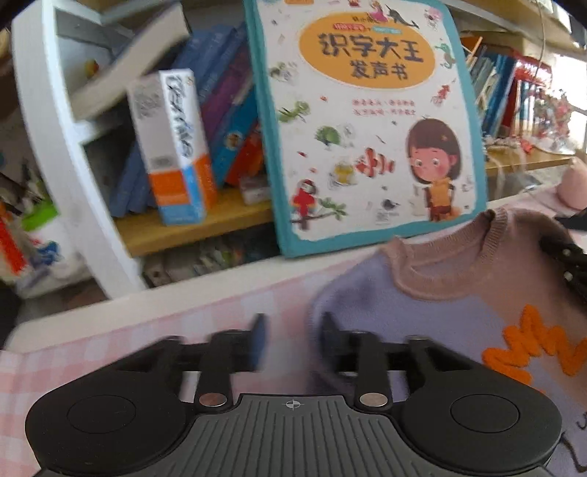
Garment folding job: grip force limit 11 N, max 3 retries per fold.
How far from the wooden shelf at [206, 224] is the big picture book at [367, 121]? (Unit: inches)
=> 7.0
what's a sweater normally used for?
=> It is worn on the upper body to keep warm.
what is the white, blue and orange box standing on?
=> a wooden shelf
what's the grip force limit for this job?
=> 11 N
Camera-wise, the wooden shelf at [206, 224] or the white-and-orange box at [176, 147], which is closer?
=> white-and-orange box
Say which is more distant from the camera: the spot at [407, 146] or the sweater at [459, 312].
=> spot at [407, 146]
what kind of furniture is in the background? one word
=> bookshelf
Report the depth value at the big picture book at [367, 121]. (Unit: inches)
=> 8.8
